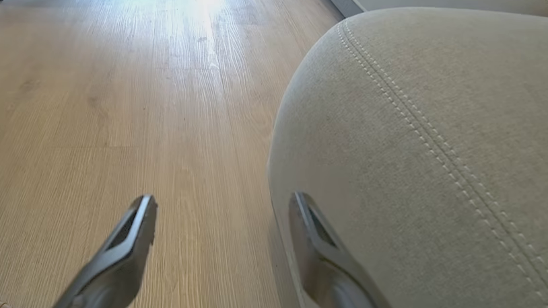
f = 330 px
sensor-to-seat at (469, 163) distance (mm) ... 196
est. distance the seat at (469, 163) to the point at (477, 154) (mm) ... 8
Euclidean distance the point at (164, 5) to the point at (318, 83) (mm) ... 1003
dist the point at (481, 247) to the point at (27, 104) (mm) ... 809
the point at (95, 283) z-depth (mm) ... 72
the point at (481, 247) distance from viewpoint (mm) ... 177
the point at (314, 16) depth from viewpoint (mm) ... 1212
